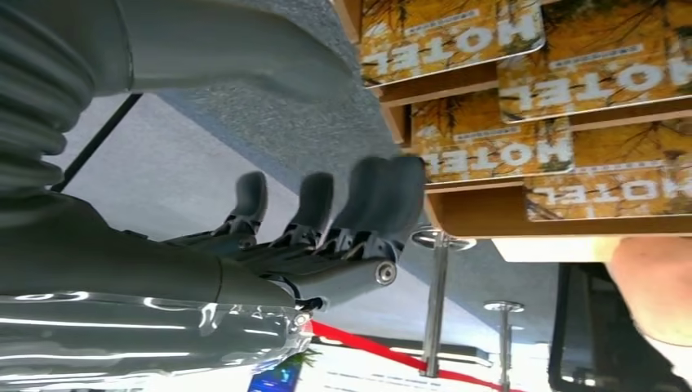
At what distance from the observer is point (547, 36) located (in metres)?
0.121

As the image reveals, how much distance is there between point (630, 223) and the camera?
5.57 inches

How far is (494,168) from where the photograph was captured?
13.8 cm

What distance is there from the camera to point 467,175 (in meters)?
0.144

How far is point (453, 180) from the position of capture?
5.78 inches

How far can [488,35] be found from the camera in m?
0.119

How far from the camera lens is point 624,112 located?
122 mm

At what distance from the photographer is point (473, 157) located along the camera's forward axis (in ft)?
0.469

